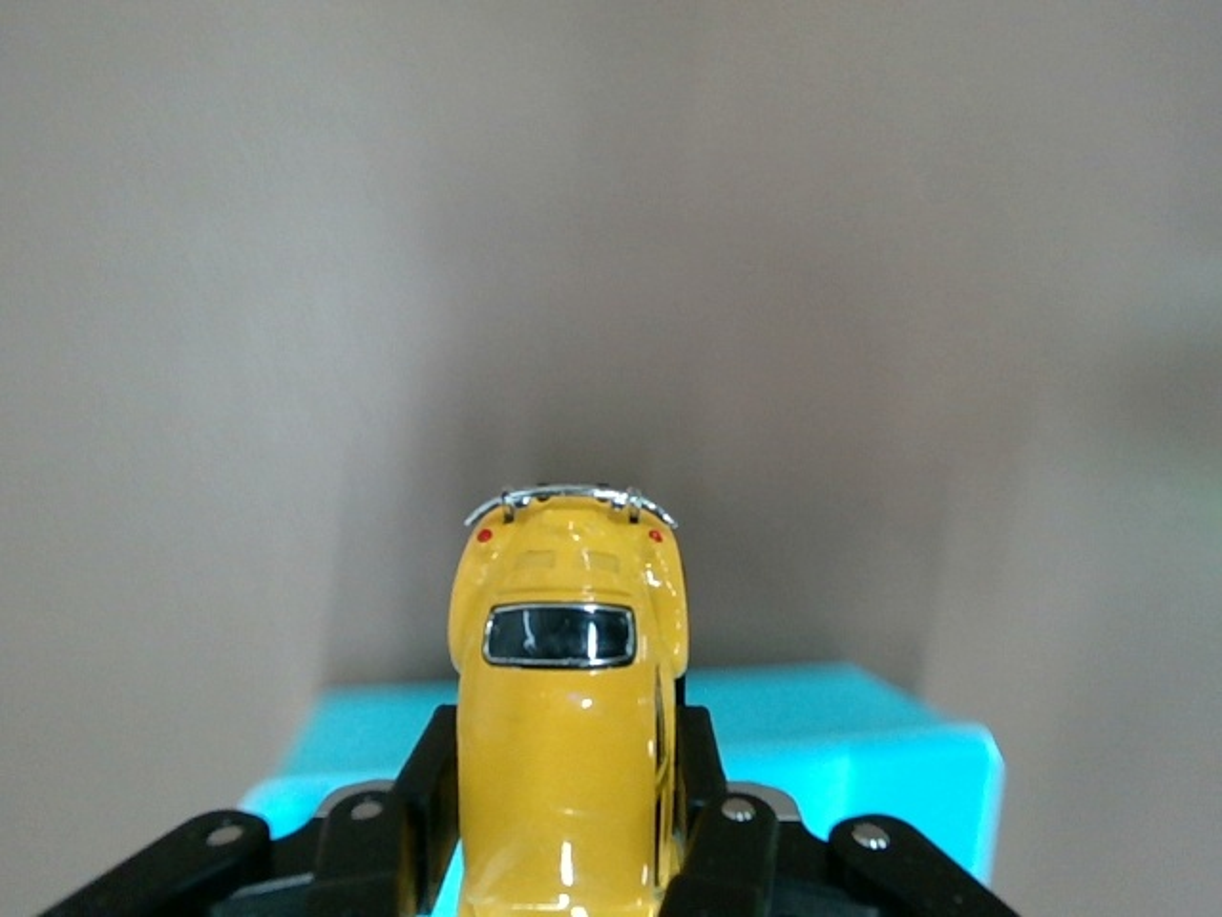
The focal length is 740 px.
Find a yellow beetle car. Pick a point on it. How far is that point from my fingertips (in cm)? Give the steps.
Where the fingertips would meet: pixel (570, 746), depth: about 16.4 cm
Yellow beetle car: pixel (569, 600), depth: about 12.7 cm
Ahead = object depth - fingertip depth = 12.7 - 16.4 = -3.7 cm
Right of the fingertips: about 0.2 cm
Down from the fingertips: about -3.9 cm
Total distance = sqrt(ahead^2 + right^2 + down^2) = sqrt((-3.7)^2 + 0.2^2 + (-3.9)^2) = 5.4 cm
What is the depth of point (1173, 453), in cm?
46.0
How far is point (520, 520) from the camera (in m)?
0.144
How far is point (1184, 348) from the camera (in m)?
0.452
